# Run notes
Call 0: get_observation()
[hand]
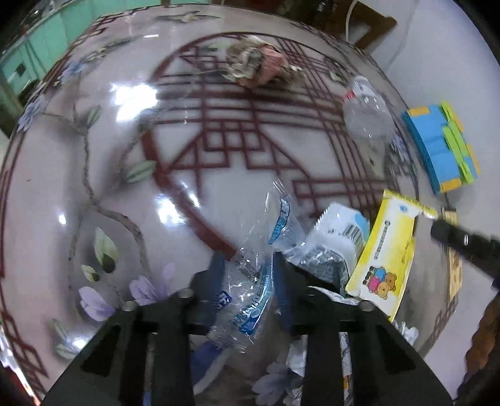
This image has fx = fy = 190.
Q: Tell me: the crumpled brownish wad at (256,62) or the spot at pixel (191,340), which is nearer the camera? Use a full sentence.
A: For the crumpled brownish wad at (256,62) versus the spot at pixel (191,340), closer to the camera is the spot at pixel (191,340).
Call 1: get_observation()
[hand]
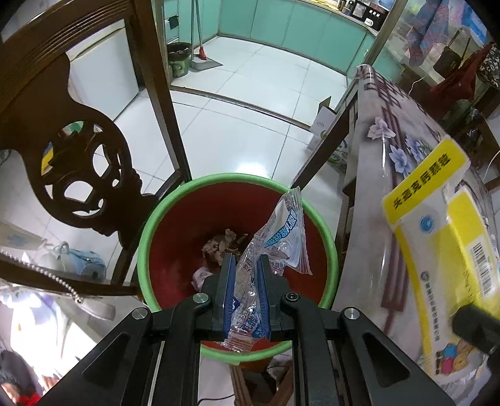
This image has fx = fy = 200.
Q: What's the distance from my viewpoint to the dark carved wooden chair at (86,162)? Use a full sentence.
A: The image puts the dark carved wooden chair at (86,162) at a depth of 8.0 inches.
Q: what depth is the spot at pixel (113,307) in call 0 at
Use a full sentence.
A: Along the camera's viewing axis, the spot at pixel (113,307) in call 0 is 3.9 inches out.
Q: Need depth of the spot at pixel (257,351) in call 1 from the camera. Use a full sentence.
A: The z-distance from the camera to the spot at pixel (257,351) in call 1 is 7.2 inches.
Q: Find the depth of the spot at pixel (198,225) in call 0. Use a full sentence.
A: Relative to the camera, the spot at pixel (198,225) in call 0 sits at a depth of 5.2 inches.
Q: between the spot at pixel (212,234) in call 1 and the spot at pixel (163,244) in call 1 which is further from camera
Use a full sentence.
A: When the spot at pixel (212,234) in call 1 and the spot at pixel (163,244) in call 1 are compared by camera distance, the farther is the spot at pixel (212,234) in call 1.
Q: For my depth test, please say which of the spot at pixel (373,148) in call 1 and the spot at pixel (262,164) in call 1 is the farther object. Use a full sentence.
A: Of the spot at pixel (373,148) in call 1 and the spot at pixel (262,164) in call 1, the one sitting further away is the spot at pixel (262,164) in call 1.
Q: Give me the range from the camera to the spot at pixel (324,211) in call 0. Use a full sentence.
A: From where the picture was taken, the spot at pixel (324,211) in call 0 is about 6.4 inches away.
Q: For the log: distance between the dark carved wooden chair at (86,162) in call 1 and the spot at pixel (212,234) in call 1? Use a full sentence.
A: The segment joining the dark carved wooden chair at (86,162) in call 1 and the spot at pixel (212,234) in call 1 has a length of 11.5 inches.
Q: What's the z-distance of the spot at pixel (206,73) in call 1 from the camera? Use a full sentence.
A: Measured from the camera, the spot at pixel (206,73) in call 1 is 55.7 inches away.
